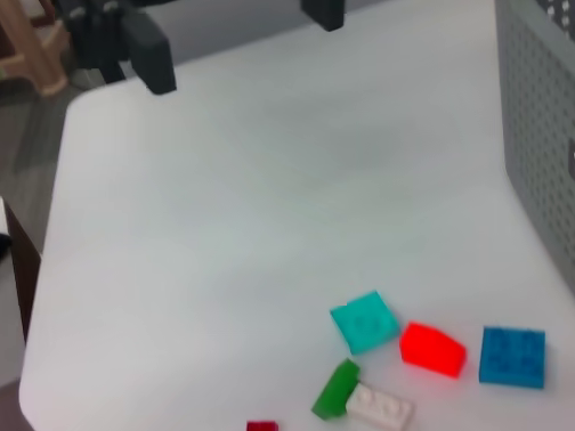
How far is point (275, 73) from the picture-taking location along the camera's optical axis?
662mm

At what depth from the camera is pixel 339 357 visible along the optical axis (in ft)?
1.31

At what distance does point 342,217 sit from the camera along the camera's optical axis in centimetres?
48.7

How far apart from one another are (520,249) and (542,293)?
0.120 feet

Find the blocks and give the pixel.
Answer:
[365, 320]

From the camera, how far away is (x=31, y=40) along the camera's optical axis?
2.22m

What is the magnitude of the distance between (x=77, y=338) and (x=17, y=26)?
6.471ft

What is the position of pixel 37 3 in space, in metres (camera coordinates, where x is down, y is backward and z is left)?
(-0.757, -2.489, 0.895)

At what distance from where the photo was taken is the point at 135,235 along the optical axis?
0.53 m

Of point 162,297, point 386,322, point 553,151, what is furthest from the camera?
point 162,297

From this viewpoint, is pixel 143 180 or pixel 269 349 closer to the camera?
pixel 269 349

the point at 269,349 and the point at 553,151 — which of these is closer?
the point at 553,151

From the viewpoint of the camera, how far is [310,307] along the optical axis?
43.2 centimetres

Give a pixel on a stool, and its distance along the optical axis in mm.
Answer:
(11, 9), 2149 mm

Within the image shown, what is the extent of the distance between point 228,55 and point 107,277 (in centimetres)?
30.9

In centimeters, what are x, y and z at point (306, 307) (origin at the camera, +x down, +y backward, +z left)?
(5.8, -43.3, -1.2)

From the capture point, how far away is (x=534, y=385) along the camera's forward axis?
35.4 centimetres

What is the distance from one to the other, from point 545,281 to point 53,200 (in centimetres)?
39.8

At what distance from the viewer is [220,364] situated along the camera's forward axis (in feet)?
1.37
